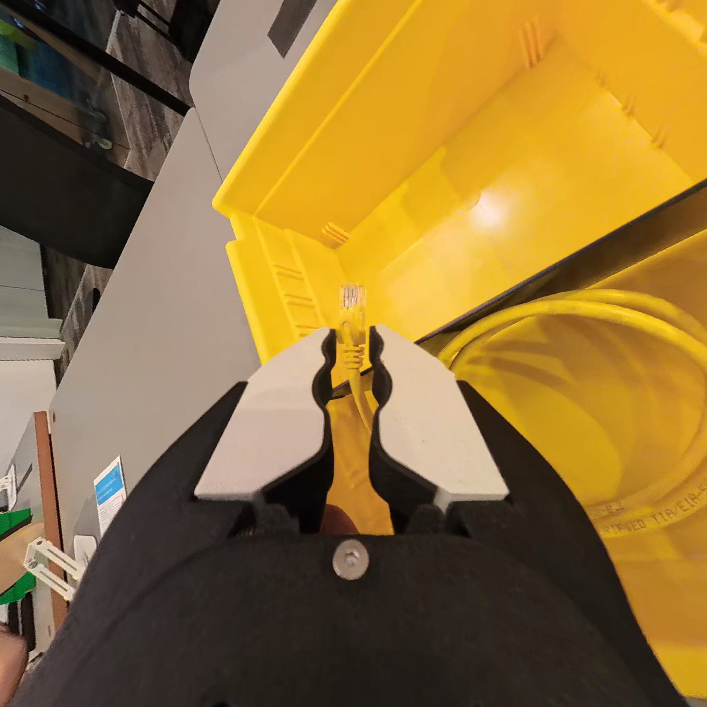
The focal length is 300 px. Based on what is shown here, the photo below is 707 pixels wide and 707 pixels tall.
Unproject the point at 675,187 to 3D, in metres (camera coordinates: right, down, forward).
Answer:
(0.149, -0.077, 0.137)

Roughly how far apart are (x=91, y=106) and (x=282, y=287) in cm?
453.5

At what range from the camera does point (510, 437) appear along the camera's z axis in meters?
0.075

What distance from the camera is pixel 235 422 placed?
7.9 centimetres

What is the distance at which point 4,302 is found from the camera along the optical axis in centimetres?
361.4

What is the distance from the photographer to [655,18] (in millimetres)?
109

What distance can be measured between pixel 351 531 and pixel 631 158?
0.225 m

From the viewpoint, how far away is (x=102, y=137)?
8.887 ft

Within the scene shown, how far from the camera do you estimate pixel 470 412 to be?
8.2 centimetres

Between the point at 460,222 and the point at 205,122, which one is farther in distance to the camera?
the point at 205,122

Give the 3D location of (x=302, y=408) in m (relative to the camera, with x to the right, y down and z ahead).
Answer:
(-0.014, 0.016, 0.083)

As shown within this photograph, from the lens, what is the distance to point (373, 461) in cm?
7.6

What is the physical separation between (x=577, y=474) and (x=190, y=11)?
2.612 metres

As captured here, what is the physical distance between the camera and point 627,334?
0.479 feet

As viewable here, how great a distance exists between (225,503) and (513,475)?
0.062m

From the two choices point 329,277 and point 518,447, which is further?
point 329,277

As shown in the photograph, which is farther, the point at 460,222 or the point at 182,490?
the point at 460,222
